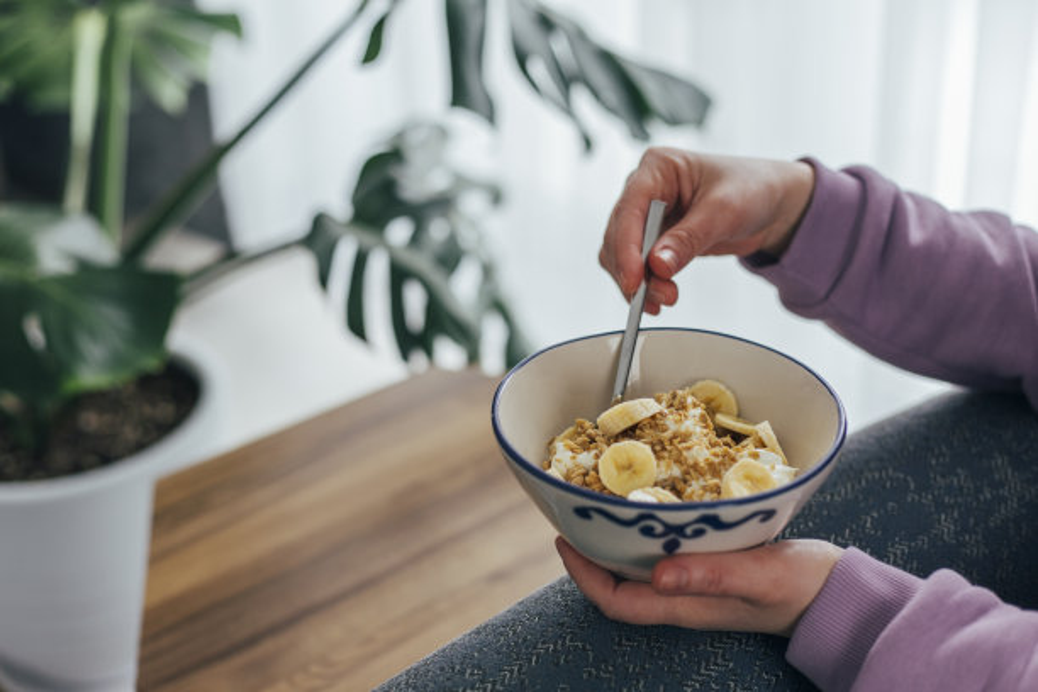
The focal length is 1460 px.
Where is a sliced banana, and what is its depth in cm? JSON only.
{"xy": [626, 416], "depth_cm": 66.8}
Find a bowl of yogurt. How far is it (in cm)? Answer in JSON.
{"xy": [667, 443], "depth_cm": 65.5}
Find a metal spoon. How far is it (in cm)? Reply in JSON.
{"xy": [636, 302], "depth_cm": 71.5}
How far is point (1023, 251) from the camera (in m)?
0.83
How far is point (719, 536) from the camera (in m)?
0.61
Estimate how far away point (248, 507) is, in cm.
95.2
